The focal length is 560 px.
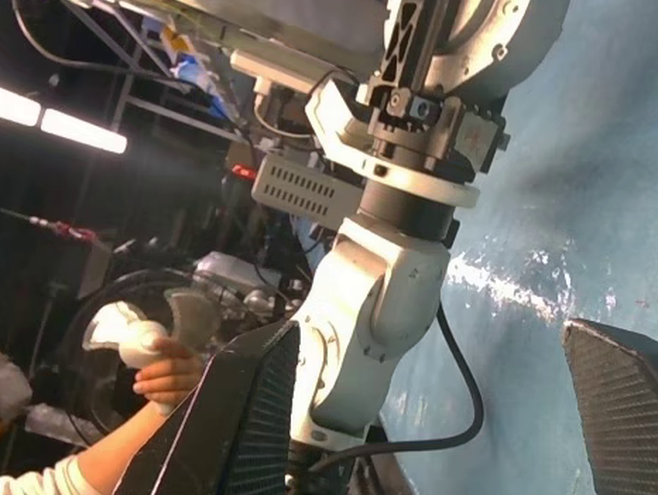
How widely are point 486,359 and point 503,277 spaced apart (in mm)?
48

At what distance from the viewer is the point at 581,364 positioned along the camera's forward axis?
0.094m

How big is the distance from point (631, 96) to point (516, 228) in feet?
0.324

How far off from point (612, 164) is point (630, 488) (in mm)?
201

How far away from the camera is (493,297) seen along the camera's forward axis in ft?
1.038

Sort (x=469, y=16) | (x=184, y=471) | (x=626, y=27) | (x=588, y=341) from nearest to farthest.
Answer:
(x=184, y=471), (x=588, y=341), (x=469, y=16), (x=626, y=27)

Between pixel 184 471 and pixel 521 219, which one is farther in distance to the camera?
pixel 521 219

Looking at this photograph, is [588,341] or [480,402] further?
[480,402]

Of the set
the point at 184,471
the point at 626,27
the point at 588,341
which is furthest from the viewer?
the point at 626,27

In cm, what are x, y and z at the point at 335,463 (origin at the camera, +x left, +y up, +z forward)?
(-0.4, -10.9, 27.3)

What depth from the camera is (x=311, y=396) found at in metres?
0.261

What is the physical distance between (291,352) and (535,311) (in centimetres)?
20.3

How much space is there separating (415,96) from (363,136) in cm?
4.0

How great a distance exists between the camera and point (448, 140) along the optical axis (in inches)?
8.73

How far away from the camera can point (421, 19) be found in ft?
0.708

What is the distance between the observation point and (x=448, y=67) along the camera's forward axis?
0.730ft

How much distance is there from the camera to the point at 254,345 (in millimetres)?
86

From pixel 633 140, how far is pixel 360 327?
0.474ft

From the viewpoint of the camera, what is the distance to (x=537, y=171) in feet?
1.003

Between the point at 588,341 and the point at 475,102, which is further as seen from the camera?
the point at 475,102

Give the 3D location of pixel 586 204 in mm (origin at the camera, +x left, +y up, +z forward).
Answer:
(-122, 20, 250)

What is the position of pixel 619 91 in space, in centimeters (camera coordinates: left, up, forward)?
(-13.7, 7.4, 25.0)

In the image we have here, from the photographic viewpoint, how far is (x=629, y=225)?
0.218 meters
